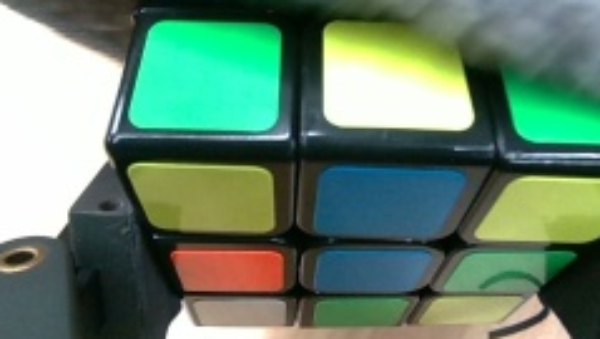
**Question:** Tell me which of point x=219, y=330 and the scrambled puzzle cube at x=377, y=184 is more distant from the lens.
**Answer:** point x=219, y=330

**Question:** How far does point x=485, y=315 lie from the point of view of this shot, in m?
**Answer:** about 0.101 m

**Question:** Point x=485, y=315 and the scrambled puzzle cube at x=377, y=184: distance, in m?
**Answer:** about 0.052 m

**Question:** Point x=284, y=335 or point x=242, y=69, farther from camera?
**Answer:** point x=284, y=335

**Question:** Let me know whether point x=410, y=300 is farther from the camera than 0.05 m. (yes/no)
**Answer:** yes

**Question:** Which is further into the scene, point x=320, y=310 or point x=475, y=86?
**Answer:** point x=320, y=310

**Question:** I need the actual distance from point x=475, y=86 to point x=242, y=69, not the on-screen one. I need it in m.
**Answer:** about 0.027 m

